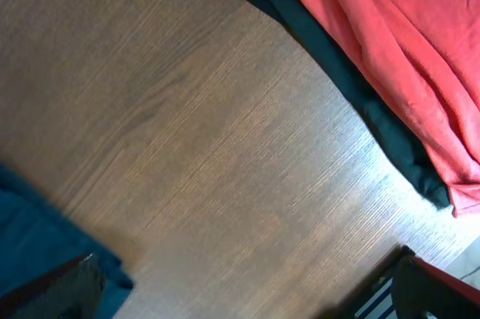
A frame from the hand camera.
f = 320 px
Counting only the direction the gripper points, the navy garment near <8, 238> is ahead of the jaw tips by 20 centimetres.
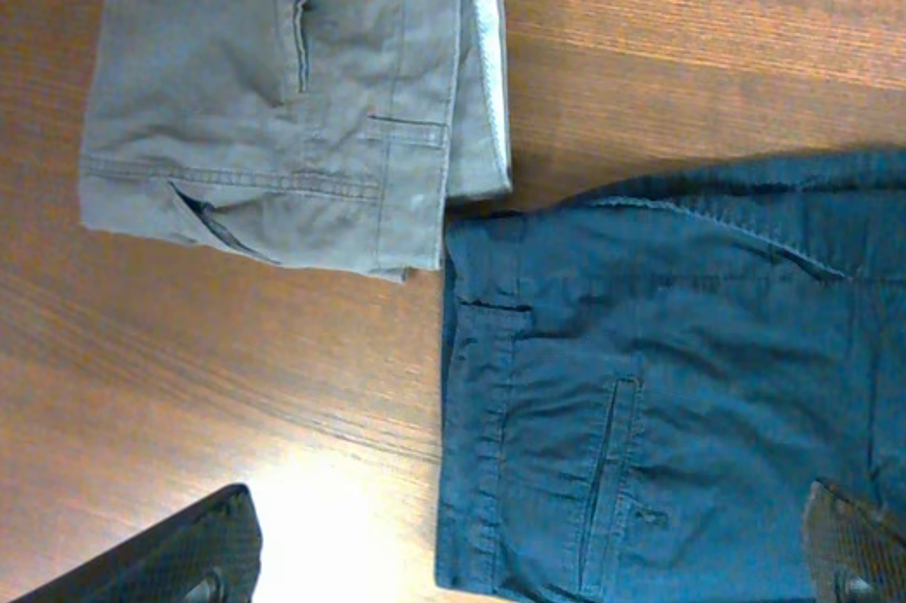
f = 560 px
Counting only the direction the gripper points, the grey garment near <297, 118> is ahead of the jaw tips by 27 centimetres.
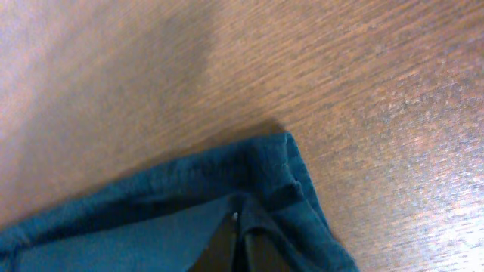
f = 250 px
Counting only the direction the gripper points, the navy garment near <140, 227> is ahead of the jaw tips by 5 centimetres.
